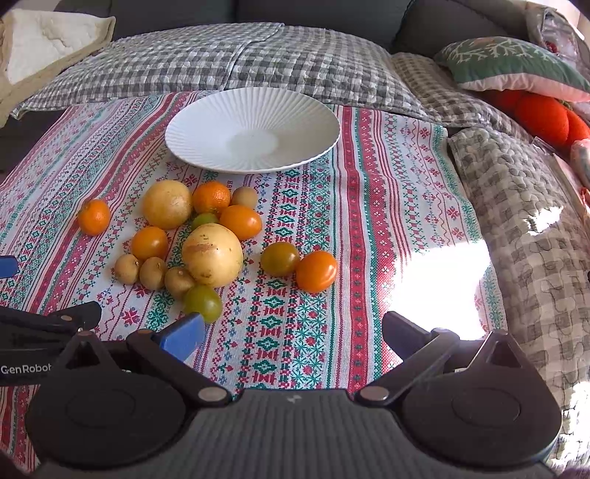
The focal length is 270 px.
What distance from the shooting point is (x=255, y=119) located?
1.140 ft

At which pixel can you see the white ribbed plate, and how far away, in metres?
(207, 122), 0.324 metres

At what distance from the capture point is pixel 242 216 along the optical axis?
0.763ft

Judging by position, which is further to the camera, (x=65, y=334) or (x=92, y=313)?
(x=92, y=313)

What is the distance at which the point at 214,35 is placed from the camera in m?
0.53

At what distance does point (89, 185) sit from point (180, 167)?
0.13 meters

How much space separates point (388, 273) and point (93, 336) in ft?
0.74

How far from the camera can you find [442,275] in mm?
235

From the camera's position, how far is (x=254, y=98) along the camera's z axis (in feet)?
1.16

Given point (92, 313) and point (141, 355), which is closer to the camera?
point (141, 355)

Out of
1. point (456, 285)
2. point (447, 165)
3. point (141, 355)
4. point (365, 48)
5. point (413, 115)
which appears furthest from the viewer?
point (365, 48)

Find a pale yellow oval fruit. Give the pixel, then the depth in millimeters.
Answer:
(213, 254), 192 millimeters

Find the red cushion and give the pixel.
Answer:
(542, 114)

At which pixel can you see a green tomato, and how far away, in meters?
(202, 302), 0.188 meters

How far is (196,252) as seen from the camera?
0.19 m

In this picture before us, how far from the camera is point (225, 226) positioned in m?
0.23

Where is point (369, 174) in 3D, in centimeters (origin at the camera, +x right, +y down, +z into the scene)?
(8.8, -8.8, 29.9)

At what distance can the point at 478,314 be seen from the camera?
21.2 centimetres

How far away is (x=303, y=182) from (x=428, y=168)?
18.5cm

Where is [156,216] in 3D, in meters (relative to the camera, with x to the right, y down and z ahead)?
(-0.126, -0.032, 0.231)

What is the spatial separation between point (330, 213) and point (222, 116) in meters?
0.21
